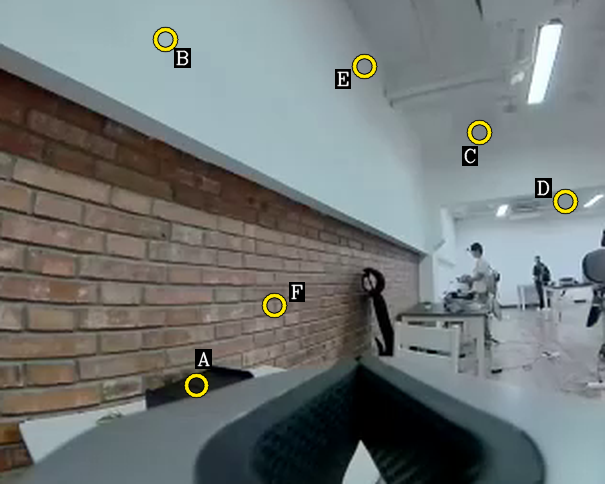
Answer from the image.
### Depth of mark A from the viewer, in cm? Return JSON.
{"result_cm": 67}

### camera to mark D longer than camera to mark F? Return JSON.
{"result": true}

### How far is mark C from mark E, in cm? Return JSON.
{"result_cm": 230}

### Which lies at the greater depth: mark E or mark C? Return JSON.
{"result": "mark C"}

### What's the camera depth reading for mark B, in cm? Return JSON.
{"result_cm": 63}

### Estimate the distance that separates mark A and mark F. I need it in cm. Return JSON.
{"result_cm": 55}

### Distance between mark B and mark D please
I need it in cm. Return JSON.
{"result_cm": 636}

